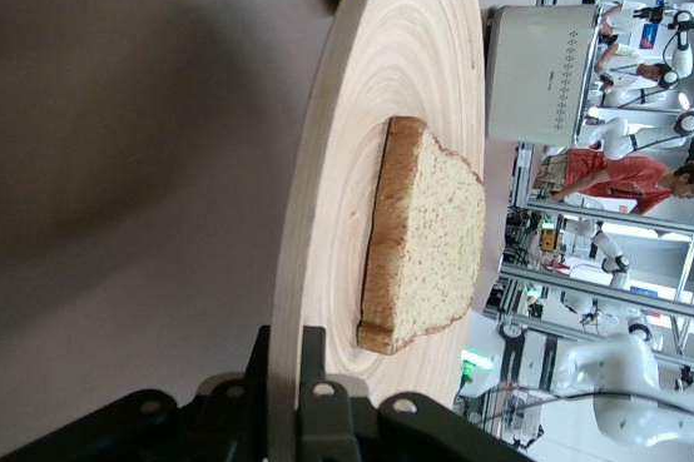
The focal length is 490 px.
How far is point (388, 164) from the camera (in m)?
0.239
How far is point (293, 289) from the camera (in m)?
0.117
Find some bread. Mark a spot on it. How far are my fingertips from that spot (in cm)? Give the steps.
Where the fingertips would meet: pixel (290, 373), depth ≈ 16.4 cm
Bread: pixel (424, 252), depth ≈ 25.9 cm
Forward = object depth - fingertip depth = 25.9 - 16.4 = 9.5 cm
Right of the fingertips ≈ 6.5 cm
Down from the fingertips ≈ -2.9 cm
Total distance = sqrt(forward^2 + right^2 + down^2) = sqrt(9.5^2 + 6.5^2 + (-2.9)^2) = 11.9 cm
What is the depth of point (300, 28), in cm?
33.6
